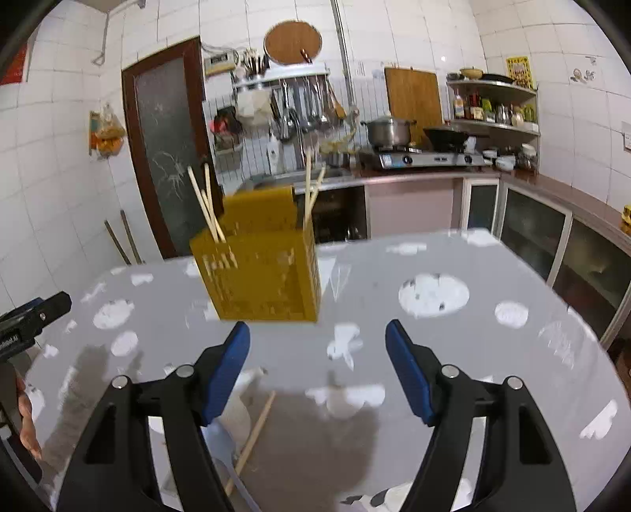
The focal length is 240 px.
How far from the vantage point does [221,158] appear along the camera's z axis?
55.29 inches

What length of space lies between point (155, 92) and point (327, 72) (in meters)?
1.171

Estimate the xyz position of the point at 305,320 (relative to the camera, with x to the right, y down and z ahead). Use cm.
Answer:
(-1.5, 8.3, 31.9)

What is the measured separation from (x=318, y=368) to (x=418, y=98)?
1794mm

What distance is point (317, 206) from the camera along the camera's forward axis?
3.746ft

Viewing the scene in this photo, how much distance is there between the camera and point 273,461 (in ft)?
0.518

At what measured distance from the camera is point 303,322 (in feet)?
1.048

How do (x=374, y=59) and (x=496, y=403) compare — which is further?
(x=374, y=59)

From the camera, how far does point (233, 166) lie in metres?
1.443

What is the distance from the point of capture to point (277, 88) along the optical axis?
118.7 cm

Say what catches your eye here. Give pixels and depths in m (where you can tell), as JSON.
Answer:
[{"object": "dark-framed glass door", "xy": [170, 146]}, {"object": "lidded steel pot", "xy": [389, 130], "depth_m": 1.104}, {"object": "steel sink counter", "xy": [316, 177]}, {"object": "round wooden board", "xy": [293, 41]}]

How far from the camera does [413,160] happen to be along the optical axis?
1.070 meters

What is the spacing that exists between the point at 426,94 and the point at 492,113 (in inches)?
20.80

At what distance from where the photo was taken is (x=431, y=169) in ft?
3.574

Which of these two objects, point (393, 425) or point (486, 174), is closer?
point (393, 425)

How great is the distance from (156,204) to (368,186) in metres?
1.469

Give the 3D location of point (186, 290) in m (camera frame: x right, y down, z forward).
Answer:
(-0.246, 0.061, 0.414)

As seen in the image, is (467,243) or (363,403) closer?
(363,403)
